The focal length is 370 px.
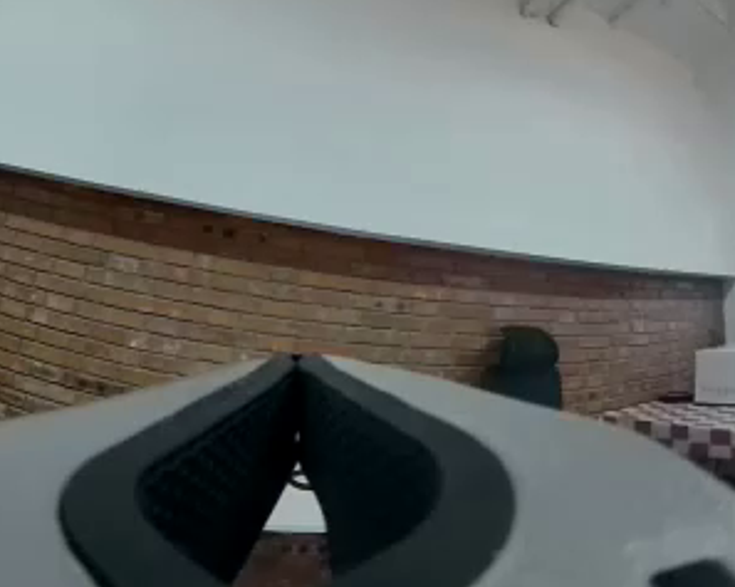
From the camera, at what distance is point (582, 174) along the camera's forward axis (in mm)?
1583

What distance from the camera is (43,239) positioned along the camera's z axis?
0.98 meters

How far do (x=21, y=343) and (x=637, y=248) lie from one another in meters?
2.54

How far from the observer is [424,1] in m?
1.38

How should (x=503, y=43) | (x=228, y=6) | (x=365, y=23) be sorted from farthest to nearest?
(x=503, y=43) > (x=365, y=23) > (x=228, y=6)

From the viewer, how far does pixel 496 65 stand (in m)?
1.48

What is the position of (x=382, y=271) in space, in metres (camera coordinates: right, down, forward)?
(0.055, -0.079, 1.388)

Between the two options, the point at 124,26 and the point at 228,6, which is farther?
the point at 228,6

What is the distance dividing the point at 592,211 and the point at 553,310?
0.47 meters

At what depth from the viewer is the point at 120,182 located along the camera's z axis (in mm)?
969

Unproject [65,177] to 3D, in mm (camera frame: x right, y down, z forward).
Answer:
(-956, -314, 908)

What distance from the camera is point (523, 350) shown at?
1.38 meters

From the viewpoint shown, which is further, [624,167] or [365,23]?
[624,167]

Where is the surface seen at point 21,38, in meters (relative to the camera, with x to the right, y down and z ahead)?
(-1.306, -0.875, 0.800)

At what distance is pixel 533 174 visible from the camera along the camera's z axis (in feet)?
4.86

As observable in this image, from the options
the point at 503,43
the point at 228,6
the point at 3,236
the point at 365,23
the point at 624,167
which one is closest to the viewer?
the point at 3,236

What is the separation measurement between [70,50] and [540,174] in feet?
6.42

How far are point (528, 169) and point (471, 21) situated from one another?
77.3cm

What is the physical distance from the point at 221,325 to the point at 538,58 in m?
1.88

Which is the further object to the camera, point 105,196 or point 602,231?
point 602,231

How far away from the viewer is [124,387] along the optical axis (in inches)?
42.54

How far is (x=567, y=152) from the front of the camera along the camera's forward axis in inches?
61.62

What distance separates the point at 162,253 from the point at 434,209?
95.8 centimetres
